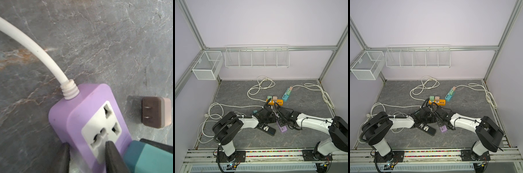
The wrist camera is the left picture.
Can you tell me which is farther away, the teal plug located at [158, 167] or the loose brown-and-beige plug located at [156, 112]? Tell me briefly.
The loose brown-and-beige plug.
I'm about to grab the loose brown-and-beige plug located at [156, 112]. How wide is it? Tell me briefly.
Roughly 4.6 cm.
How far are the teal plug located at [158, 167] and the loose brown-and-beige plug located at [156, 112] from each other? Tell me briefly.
That's roughly 9.8 cm.
